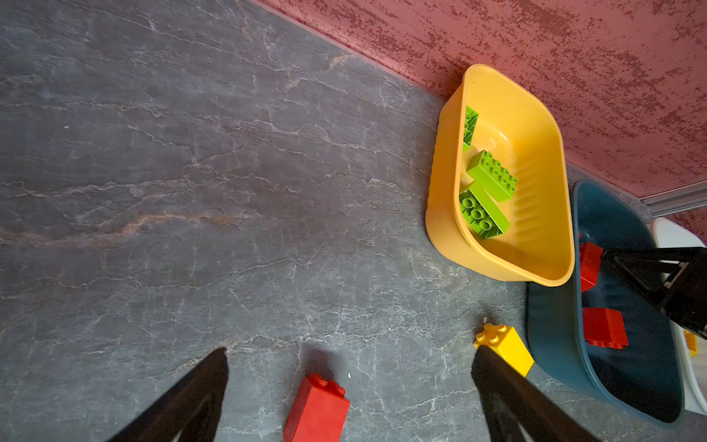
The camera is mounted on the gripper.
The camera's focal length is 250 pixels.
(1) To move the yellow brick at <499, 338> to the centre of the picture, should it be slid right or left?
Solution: Left
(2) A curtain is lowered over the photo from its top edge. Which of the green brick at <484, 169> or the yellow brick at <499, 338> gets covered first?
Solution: The green brick
